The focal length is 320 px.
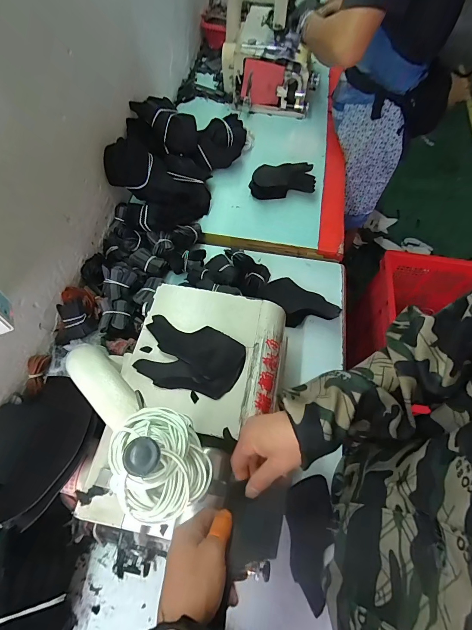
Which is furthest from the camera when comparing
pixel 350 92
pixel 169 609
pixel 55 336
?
pixel 350 92

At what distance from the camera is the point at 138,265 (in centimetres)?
67.5

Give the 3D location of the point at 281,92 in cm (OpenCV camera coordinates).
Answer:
(13.7, -67.0, 96.2)

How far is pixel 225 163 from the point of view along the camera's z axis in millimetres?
862

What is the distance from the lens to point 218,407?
433 millimetres

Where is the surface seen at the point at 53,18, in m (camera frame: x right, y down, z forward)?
(-0.310, -0.503, 0.541)

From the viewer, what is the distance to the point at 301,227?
0.871 metres

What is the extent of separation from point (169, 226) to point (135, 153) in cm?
16.0

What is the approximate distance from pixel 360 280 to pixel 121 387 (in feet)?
5.669

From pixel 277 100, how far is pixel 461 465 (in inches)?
42.00

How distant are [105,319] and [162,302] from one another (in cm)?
14.7

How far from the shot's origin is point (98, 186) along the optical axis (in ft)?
2.170

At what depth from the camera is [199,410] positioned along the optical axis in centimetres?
43.1

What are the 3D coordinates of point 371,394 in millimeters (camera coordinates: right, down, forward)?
(149, 88, 350)

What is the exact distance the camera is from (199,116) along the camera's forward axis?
1072mm

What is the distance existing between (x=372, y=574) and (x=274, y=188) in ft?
2.414

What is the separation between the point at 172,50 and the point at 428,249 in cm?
150.3

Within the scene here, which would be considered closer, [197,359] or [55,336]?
[197,359]

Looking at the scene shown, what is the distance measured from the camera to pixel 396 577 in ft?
0.900

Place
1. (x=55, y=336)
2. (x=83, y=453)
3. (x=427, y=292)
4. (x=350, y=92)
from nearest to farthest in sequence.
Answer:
1. (x=83, y=453)
2. (x=55, y=336)
3. (x=350, y=92)
4. (x=427, y=292)

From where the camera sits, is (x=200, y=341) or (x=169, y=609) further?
(x=200, y=341)

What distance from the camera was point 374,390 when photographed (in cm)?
34.8

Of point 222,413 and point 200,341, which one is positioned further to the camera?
point 200,341
